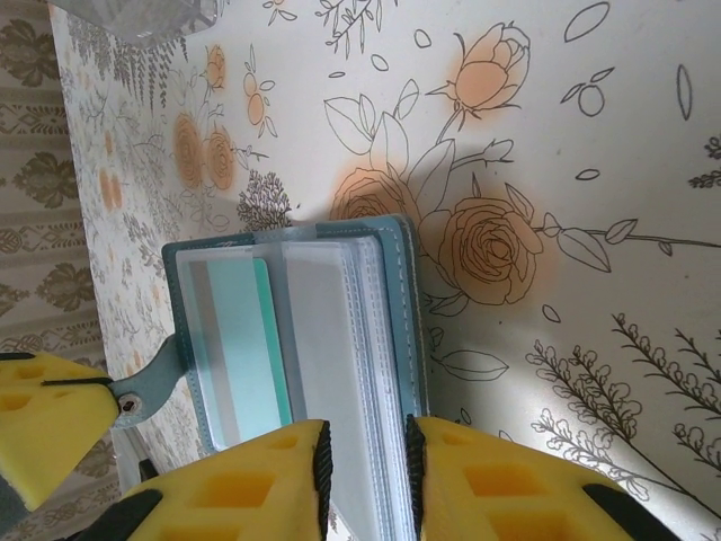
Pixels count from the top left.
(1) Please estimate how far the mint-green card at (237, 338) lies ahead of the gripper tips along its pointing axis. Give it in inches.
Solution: 3.0 in
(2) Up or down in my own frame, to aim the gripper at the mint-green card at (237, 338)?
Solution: down
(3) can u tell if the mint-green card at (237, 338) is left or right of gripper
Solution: left
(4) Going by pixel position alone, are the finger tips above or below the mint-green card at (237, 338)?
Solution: below
